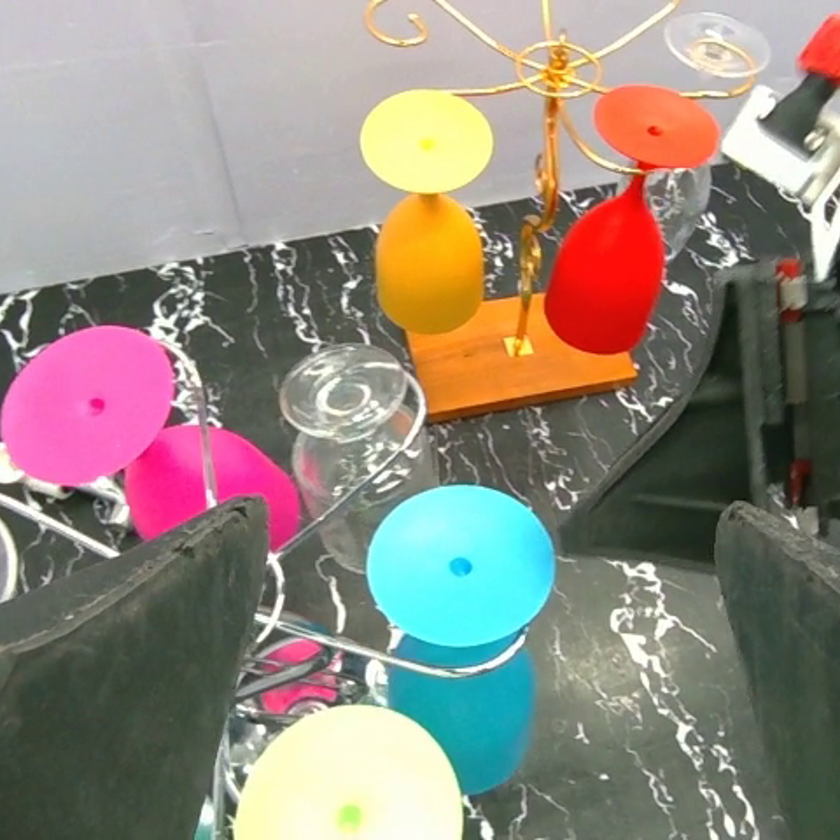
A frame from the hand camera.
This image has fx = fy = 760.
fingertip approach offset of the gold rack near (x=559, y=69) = 41.8 centimetres
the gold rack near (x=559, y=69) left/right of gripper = right
